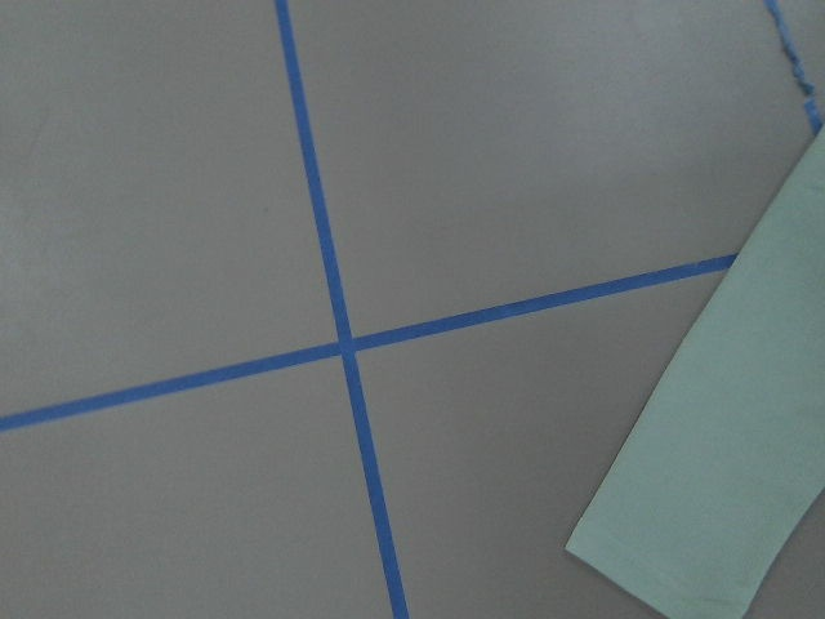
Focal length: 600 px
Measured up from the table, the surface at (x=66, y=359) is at 0.0 cm.
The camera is 42.7 cm above the table.
